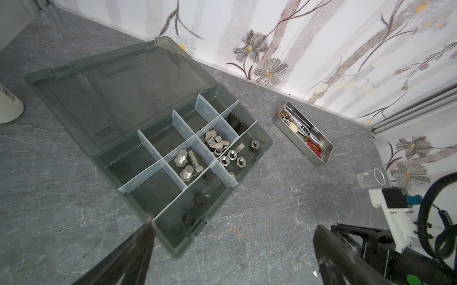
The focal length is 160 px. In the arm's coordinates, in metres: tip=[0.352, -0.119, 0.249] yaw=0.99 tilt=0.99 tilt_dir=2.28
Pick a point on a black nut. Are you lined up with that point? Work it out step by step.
Black nut: at (199, 198)
Going straight down, the gripper lands at: (180, 228)
Error right in the image ≈ 0.026 m
Error up in the image ≈ 0.047 m
Image right, in the arm's axes = (cos(yaw), sin(yaw)) = (cos(0.99), sin(0.99)) = (0.549, 0.836)
Image up, in the arm's axes = (-sin(yaw), cos(yaw)) = (-0.836, 0.549)
Move = error right × image right + error up × image up = 0.026 × (0.549, 0.836) + 0.047 × (-0.836, 0.549) = (-0.025, 0.048) m
Goal = tip + move = (0.352, -0.119) + (-0.025, 0.048) = (0.327, -0.071) m
Distance to move = √((-0.025)² + 0.048²) = 0.054 m
Lined up (within 0.02 m)? 0.054 ≥ 0.02, so no
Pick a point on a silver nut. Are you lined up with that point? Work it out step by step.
Silver nut: at (240, 161)
Going straight down, the gripper lands at: (180, 228)
Error right in the image ≈ 0.122 m
Error up in the image ≈ 0.134 m
Image right, in the arm's axes = (cos(yaw), sin(yaw)) = (cos(0.99), sin(0.99)) = (0.549, 0.836)
Image up, in the arm's axes = (-sin(yaw), cos(yaw)) = (-0.836, 0.549)
Move = error right × image right + error up × image up = 0.122 × (0.549, 0.836) + 0.134 × (-0.836, 0.549) = (-0.045, 0.176) m
Goal = tip + move = (0.352, -0.119) + (-0.045, 0.176) = (0.307, 0.057) m
Distance to move = √((-0.045)² + 0.176²) = 0.182 m
Lined up (within 0.02 m)? 0.182 ≥ 0.02, so no
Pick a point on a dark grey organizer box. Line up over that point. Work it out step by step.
Dark grey organizer box: at (135, 101)
Going straight down, the gripper lands at: (180, 228)
Error right in the image ≈ -0.125 m
Error up in the image ≈ 0.231 m
Image right, in the arm's axes = (cos(yaw), sin(yaw)) = (cos(0.99), sin(0.99)) = (0.549, 0.836)
Image up, in the arm's axes = (-sin(yaw), cos(yaw)) = (-0.836, 0.549)
Move = error right × image right + error up × image up = -0.125 × (0.549, 0.836) + 0.231 × (-0.836, 0.549) = (-0.262, 0.022) m
Goal = tip + move = (0.352, -0.119) + (-0.262, 0.022) = (0.090, -0.097) m
Distance to move = √((-0.262)² + 0.022²) = 0.263 m
Lined up to begin with (within 0.02 m)? 0.263 ≥ 0.02, so no
